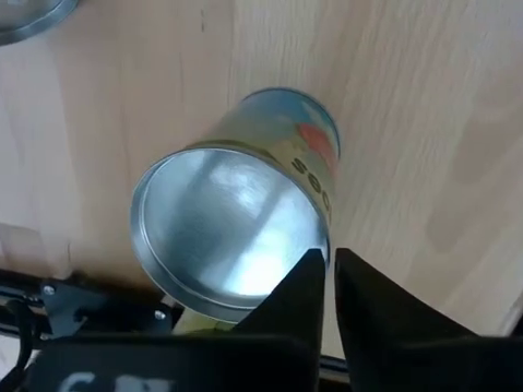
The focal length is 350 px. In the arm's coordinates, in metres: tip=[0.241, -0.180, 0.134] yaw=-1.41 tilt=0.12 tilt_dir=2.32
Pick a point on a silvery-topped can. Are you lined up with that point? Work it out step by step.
Silvery-topped can: at (230, 209)
Going straight down, the gripper lands at: (326, 245)
Offset right in the picture ≈ -0.034 m
Offset up in the picture ≈ 0.009 m
Picture right, in the arm's axes = (cos(yaw), sin(yaw)) = (cos(-1.41), sin(-1.41)) = (0.160, -0.987)
Picture up, in the arm's axes = (-sin(yaw), cos(yaw)) = (0.987, 0.160)
Move = offset right * picture right + offset up * picture up = -0.034 * (0.160, -0.987) + 0.009 * (0.987, 0.160) = (0.003, 0.035) m
Goal = tip + move = (0.241, -0.180) + (0.003, 0.035) = (0.244, -0.145) m
Distance to move = sqrt(0.003^2 + 0.035^2) = 0.035 m
Lined up (within 0.02 m)? 0.035 >= 0.02, so no
